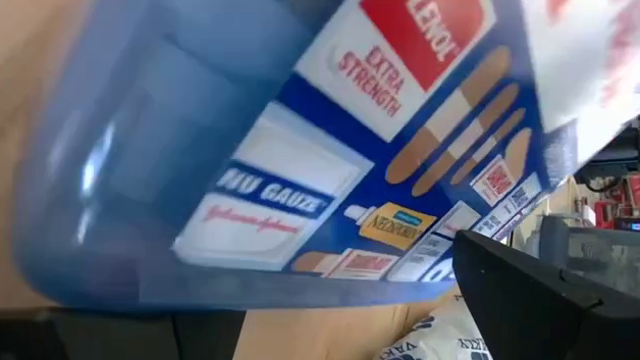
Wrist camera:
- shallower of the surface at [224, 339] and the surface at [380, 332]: the surface at [224, 339]
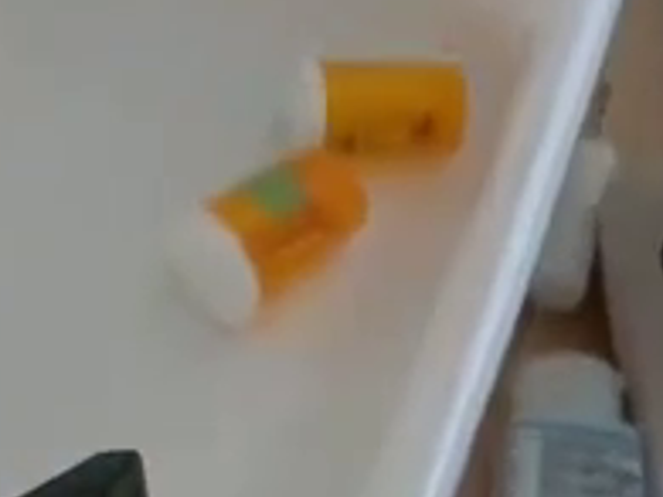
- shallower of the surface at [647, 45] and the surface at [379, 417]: the surface at [379, 417]
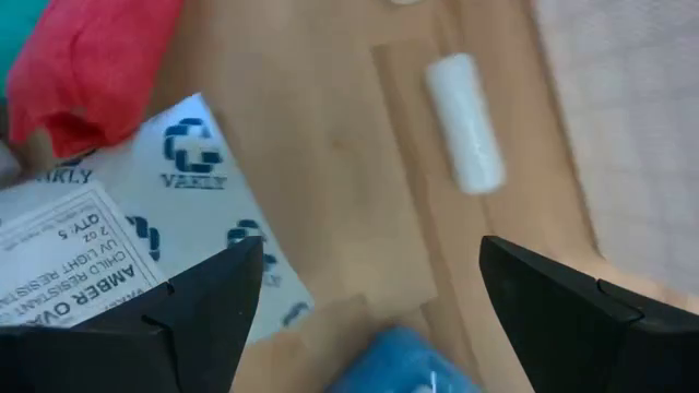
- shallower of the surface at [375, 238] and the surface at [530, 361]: the surface at [530, 361]
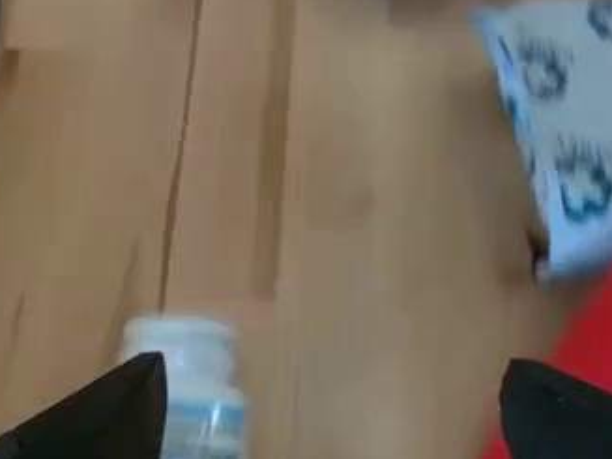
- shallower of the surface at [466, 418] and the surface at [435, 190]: the surface at [466, 418]
